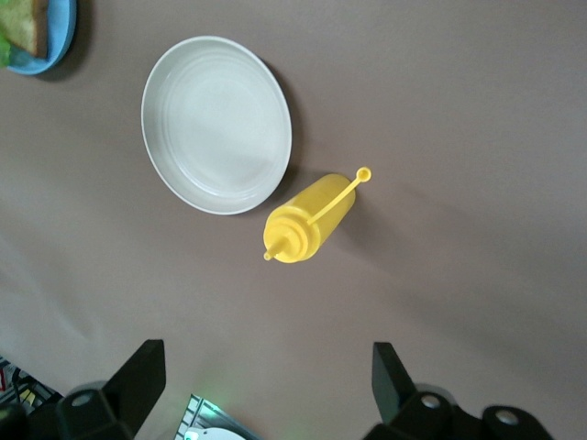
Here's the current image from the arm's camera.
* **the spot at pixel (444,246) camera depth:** 37.9 centimetres.
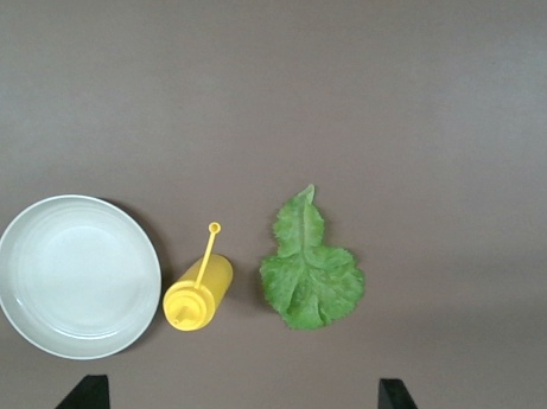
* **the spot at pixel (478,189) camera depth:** 53.4 centimetres.
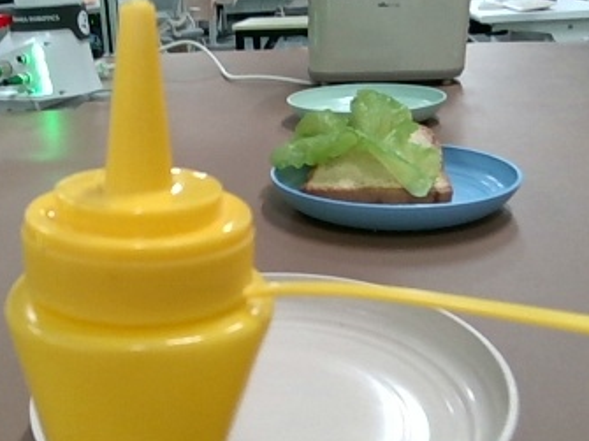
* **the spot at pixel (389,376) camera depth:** 31.7 centimetres.
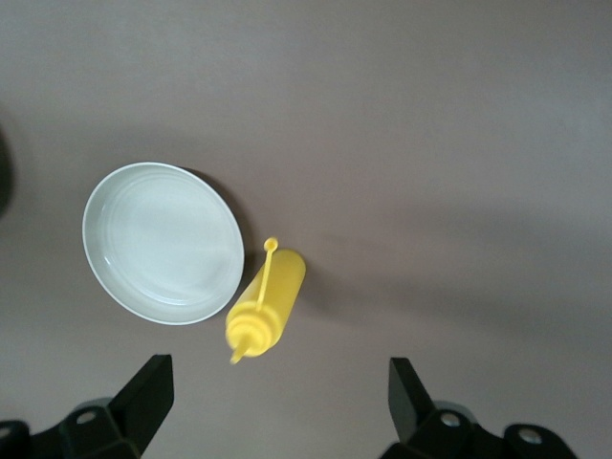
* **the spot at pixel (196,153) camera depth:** 41.4 centimetres.
